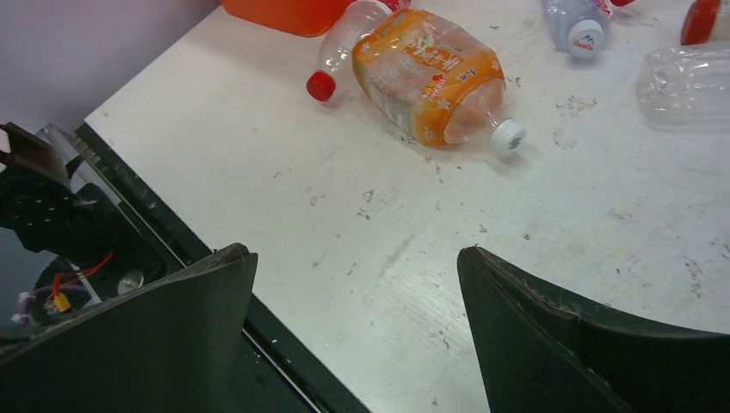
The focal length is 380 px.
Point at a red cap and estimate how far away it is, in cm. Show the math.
Pixel: (320, 83)
Opposite edges: (308, 79), (333, 92)
Size in pixels = √((333 - 308)² + (92 - 79)²) = 28 px
Actual size ≈ 3.2 cm
Distance from the camera = focal length × actual size / size in pixels = 380 × 3.2 / 28 = 43.4 cm
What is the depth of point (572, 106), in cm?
37.7
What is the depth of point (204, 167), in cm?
46.1
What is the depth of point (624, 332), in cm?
6.1
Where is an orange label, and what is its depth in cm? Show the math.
Pixel: (442, 64)
Opposite edges: (384, 113), (461, 28)
Size in pixels = √((461 - 384)² + (113 - 28)²) = 115 px
Actual size ≈ 11.4 cm
Distance from the camera = focal length × actual size / size in pixels = 380 × 11.4 / 115 = 37.7 cm
